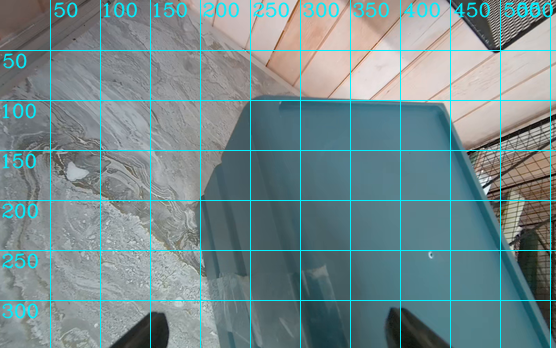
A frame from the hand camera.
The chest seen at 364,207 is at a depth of 4.9 in.
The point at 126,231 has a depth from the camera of 10.3 in.
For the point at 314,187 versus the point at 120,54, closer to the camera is the point at 314,187.
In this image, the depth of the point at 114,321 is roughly 9.0 in.
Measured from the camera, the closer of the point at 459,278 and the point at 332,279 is the point at 332,279.
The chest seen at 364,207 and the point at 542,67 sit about 17.2 in from each other.
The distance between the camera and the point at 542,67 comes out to 13.6 in.
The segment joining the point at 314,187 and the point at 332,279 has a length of 1.5 in.
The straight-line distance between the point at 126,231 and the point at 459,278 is 12.2 in.
